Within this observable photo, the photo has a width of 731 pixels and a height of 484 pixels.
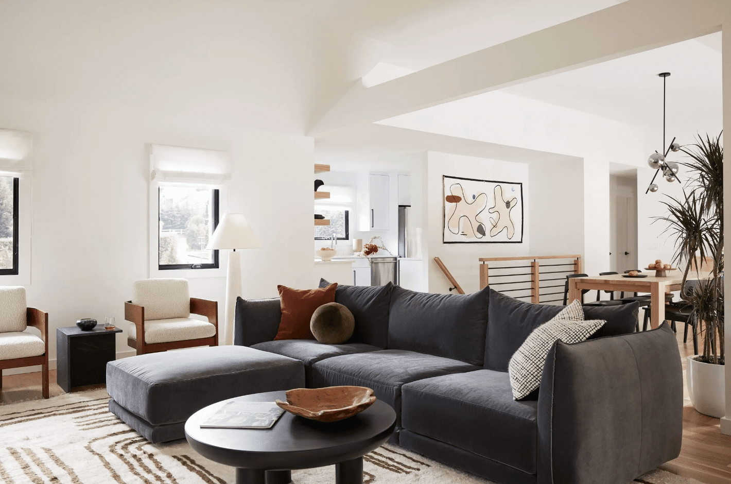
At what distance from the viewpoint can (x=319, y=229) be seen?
385 inches

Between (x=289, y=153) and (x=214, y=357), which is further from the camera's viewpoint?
(x=289, y=153)

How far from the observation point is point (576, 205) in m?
8.41

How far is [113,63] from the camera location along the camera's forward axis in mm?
4758

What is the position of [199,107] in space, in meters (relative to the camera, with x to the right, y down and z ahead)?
(-1.63, -1.32, 5.59)

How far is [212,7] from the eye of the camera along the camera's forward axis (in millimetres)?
4426

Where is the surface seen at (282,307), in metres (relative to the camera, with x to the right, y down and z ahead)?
(-0.63, 0.49, 4.29)

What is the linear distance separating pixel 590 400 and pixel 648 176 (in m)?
8.11

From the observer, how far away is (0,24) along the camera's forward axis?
411cm

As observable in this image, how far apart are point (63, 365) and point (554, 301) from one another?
23.2 ft

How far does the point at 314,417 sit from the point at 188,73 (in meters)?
3.96

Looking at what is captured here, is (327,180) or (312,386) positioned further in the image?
(327,180)

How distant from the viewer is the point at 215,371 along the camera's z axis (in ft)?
10.4

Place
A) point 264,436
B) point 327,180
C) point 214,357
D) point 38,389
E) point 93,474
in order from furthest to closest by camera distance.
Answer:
point 327,180 > point 38,389 > point 214,357 > point 93,474 > point 264,436

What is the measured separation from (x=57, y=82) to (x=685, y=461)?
17.1 feet

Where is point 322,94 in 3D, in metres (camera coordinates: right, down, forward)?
(-0.46, -1.56, 6.02)

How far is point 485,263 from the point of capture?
7.42 metres

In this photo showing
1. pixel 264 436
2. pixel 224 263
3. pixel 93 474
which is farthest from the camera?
pixel 224 263

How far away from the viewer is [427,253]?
777 cm

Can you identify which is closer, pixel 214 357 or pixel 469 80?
pixel 214 357

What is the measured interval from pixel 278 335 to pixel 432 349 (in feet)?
4.01

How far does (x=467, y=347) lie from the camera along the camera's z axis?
11.0ft

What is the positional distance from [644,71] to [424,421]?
506cm
